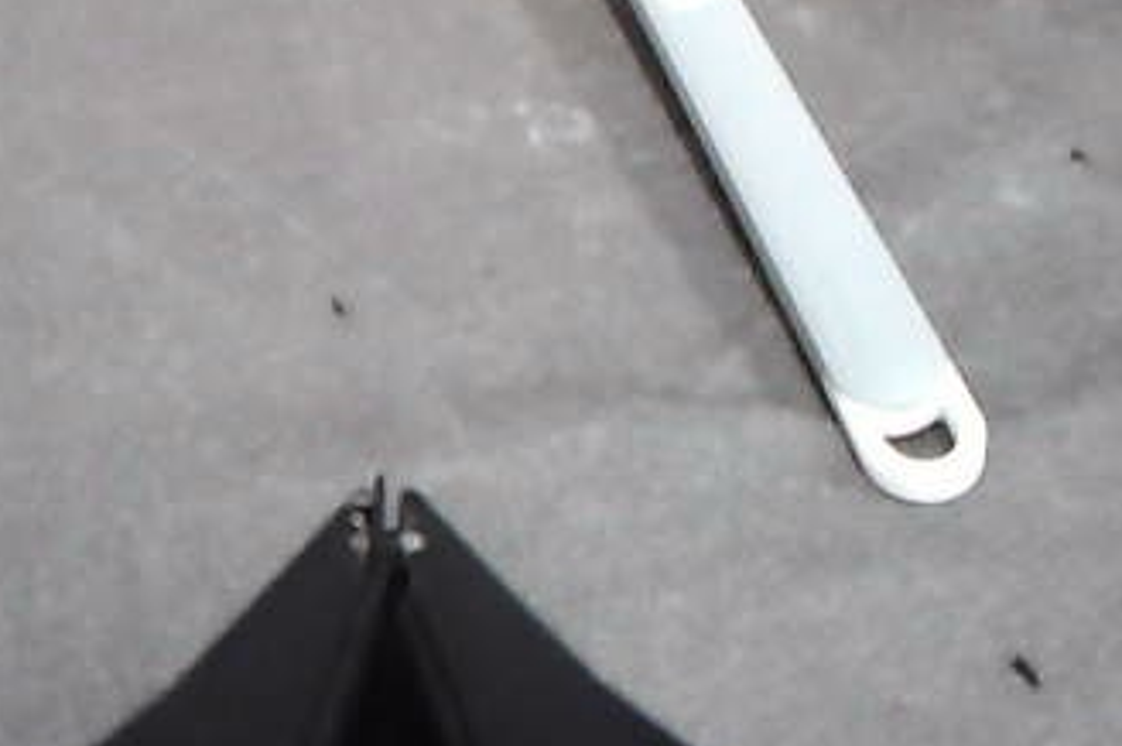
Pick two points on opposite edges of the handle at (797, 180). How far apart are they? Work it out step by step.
Actual span ≈ 1.9 cm
Endpoints: (737, 210), (835, 162)
Span in the image = sqrt((835 - 737)^2 + (210 - 162)^2) = 109 px
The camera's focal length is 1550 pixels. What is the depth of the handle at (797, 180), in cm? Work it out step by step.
Depth = focal length * actual span / span in the image = 1550 * 1.9 / 109 = 27.0 cm
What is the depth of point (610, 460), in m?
0.248
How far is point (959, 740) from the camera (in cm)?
20.9
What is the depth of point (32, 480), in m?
0.250
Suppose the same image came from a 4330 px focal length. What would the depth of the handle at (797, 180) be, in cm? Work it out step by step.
Depth = focal length * actual span / span in the image = 4330 * 1.9 / 109 = 75.5 cm
